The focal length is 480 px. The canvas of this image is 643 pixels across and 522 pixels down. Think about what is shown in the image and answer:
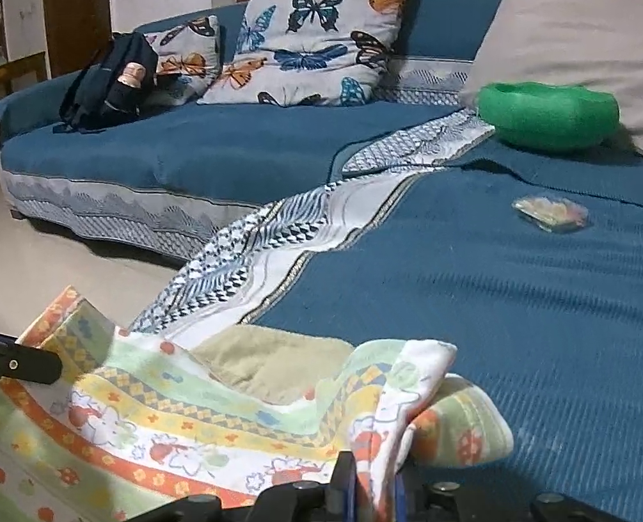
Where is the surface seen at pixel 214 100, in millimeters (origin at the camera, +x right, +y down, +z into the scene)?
(-356, -534, 1483)

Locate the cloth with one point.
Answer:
[271, 364]

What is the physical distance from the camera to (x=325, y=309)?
0.36 metres

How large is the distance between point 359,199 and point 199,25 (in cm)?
150.0

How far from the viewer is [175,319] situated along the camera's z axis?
14.85 inches

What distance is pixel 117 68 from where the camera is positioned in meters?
1.36

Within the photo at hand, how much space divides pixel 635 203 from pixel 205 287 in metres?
0.54

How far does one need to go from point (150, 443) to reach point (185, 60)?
173.5 centimetres

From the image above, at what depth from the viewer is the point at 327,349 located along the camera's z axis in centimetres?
29.3

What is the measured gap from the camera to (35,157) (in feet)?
4.54

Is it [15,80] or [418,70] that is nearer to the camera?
[418,70]

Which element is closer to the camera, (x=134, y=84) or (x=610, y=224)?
(x=610, y=224)

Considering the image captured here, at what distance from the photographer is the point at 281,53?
141.3cm

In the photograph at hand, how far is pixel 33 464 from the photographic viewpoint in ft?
0.66

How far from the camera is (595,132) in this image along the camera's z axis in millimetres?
691

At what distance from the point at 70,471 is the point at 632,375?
34.2 cm

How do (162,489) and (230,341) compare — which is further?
(230,341)

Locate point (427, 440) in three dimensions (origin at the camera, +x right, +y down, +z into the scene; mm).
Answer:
(32, 54, 134)
